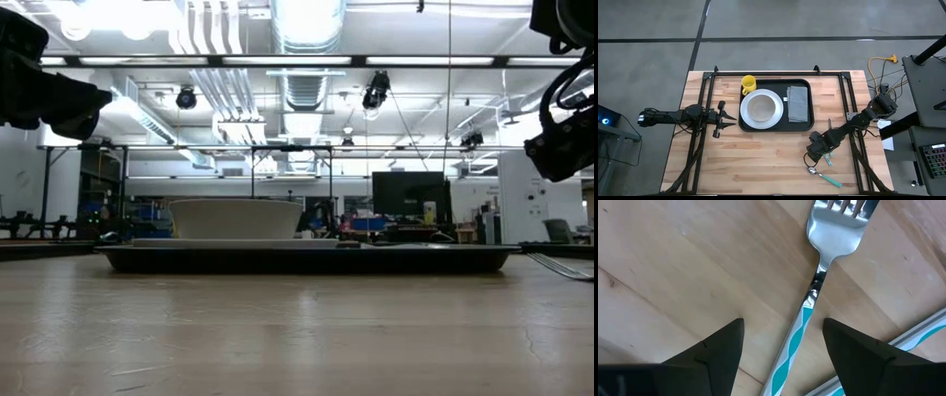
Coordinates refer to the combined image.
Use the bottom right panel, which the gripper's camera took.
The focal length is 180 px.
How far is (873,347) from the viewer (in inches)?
2.63

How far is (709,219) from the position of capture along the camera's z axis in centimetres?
8.5

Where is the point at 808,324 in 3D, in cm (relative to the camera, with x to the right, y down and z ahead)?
(2.3, 1.6, 10.8)

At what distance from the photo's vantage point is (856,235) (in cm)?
8.5

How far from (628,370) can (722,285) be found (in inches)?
2.67

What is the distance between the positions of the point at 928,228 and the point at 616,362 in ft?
0.671

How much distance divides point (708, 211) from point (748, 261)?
30 millimetres

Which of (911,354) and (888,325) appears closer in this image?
(911,354)

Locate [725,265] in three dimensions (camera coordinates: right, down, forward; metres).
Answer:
(-0.024, -0.017, 0.094)

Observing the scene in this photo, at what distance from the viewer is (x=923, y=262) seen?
0.303 feet

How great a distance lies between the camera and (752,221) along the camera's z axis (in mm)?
85

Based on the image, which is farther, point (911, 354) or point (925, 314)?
point (925, 314)

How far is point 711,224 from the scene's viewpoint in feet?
0.283

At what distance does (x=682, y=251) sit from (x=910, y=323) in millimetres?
138

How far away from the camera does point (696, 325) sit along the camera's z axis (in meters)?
0.109

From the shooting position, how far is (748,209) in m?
0.083

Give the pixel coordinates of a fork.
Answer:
[816, 286]
